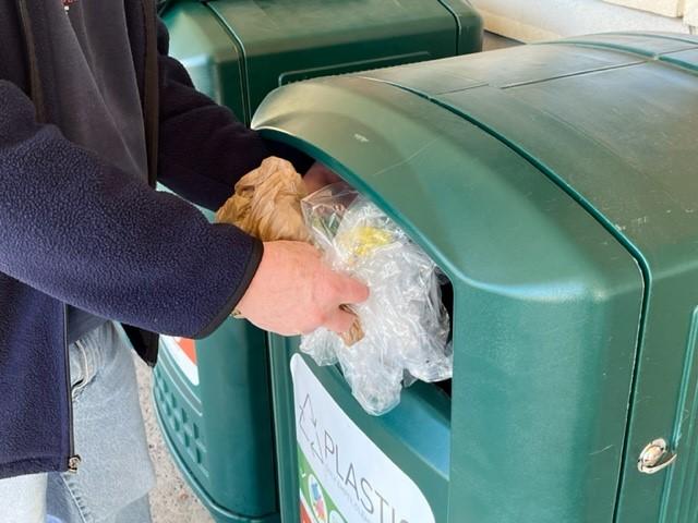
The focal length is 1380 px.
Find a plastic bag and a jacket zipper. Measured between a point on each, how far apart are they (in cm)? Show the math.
Plastic bag: pixel (388, 305), depth ≈ 149.9 cm
Jacket zipper: pixel (70, 404), depth ≈ 162.8 cm
Gap across the image ≈ 39.2 cm
Depth gap = 162.8 - 149.9 = 12.9 cm
Total distance = √(gap across the image² + depth gap²) = √(39.2² + 12.9²) = 41.3 cm
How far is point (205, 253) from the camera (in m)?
1.41
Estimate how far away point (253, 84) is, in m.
1.97
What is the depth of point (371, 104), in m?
1.53
